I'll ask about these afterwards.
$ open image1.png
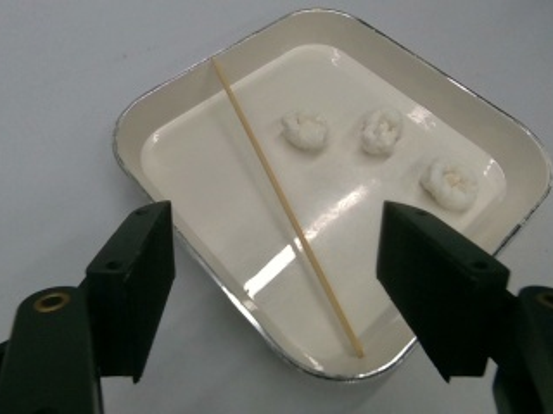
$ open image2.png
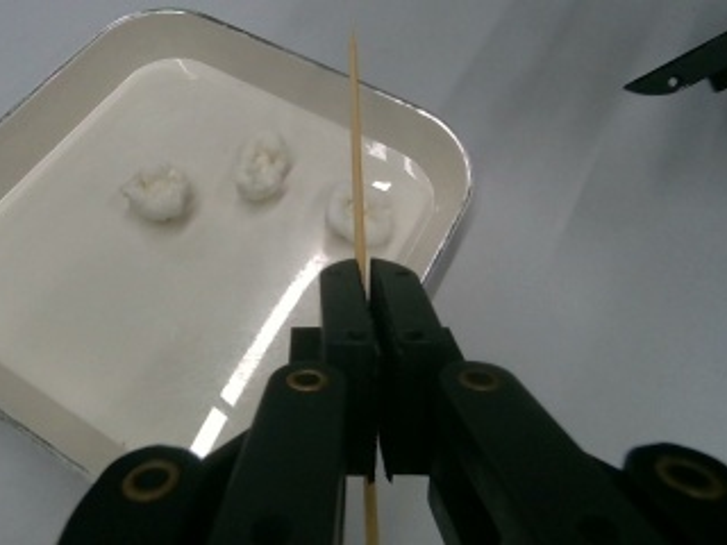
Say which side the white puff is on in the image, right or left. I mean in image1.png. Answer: Right.
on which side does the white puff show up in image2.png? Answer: Left.
